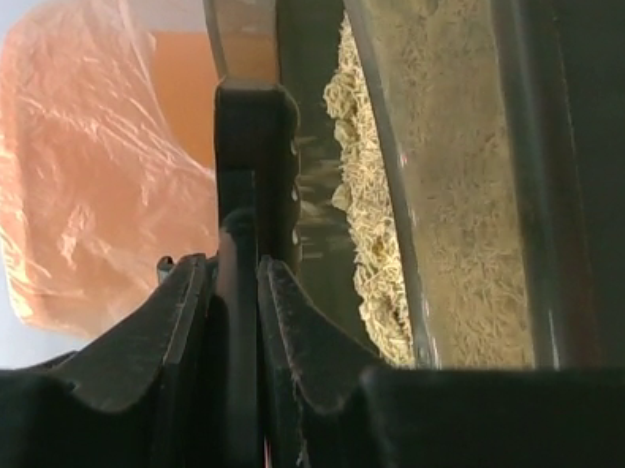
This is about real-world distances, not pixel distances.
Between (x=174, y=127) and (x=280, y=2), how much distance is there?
10.4 centimetres

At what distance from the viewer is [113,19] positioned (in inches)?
15.05

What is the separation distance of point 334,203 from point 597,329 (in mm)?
256

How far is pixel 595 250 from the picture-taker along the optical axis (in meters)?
0.155

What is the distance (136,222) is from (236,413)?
0.307 m

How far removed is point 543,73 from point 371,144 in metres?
0.223

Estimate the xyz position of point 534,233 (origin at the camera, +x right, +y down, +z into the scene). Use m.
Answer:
(0.050, 0.000, 0.147)

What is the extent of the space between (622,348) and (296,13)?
30.0 cm

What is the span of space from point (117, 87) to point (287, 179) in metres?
0.245

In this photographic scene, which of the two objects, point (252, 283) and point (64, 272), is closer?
point (252, 283)

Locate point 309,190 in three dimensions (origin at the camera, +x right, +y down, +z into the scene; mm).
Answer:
(-3, -28, 393)

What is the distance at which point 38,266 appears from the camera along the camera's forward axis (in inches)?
15.26

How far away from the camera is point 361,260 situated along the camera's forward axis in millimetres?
374

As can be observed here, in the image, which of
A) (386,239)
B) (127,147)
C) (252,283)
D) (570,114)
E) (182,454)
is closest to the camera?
(182,454)

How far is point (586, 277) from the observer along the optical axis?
14.6cm

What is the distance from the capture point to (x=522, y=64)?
14.9 centimetres

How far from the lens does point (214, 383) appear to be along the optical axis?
0.105 m

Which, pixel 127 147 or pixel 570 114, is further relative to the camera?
pixel 127 147

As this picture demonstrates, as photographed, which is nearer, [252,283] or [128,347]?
[128,347]

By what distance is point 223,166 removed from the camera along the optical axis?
16.5cm

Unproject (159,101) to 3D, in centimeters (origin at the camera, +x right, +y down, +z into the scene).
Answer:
(-9.5, -8.2, 37.4)

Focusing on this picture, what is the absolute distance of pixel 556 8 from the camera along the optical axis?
0.158 metres

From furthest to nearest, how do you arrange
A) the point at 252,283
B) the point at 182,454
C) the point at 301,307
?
1. the point at 252,283
2. the point at 301,307
3. the point at 182,454
